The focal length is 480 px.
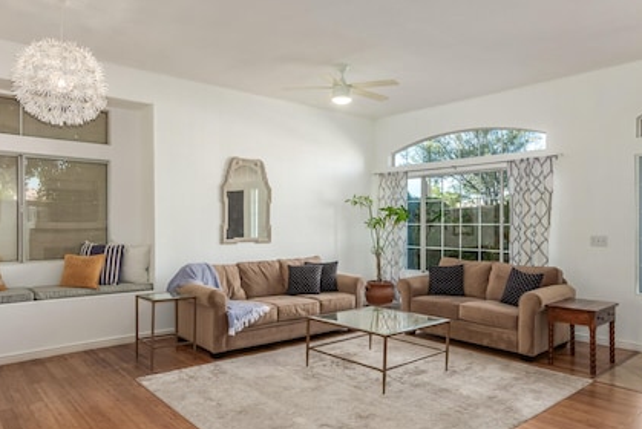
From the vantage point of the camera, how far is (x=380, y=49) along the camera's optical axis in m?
4.60

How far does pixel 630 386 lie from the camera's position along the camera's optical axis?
3965mm

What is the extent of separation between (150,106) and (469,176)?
4.19 m

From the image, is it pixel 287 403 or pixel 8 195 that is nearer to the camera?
pixel 287 403

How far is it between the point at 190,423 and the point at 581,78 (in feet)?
17.4

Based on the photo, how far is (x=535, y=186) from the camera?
5.79 metres

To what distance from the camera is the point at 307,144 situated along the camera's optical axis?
22.4 feet

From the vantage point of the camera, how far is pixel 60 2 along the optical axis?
347 centimetres

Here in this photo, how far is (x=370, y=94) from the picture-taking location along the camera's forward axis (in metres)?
4.95

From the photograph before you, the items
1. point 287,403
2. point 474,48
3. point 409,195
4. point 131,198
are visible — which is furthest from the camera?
point 409,195

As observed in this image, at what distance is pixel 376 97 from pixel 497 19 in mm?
1410

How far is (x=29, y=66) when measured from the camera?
3073mm

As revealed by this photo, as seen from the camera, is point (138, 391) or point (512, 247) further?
point (512, 247)

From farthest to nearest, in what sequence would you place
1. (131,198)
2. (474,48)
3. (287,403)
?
(131,198)
(474,48)
(287,403)

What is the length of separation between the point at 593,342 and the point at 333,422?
2.54 m

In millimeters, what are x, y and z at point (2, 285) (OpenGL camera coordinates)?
(-3073, -686, -4427)

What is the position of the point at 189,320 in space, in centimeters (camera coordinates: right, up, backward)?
(-137, -111, -488)

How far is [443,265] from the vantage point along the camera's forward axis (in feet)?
19.7

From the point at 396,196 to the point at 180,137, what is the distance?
11.0 feet

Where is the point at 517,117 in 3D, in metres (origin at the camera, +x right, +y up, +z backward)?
(2.38, 1.18, -6.05)

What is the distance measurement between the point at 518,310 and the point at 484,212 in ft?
6.51

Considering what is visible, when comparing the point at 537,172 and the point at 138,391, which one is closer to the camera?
the point at 138,391

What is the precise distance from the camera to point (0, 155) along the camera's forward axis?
4720mm
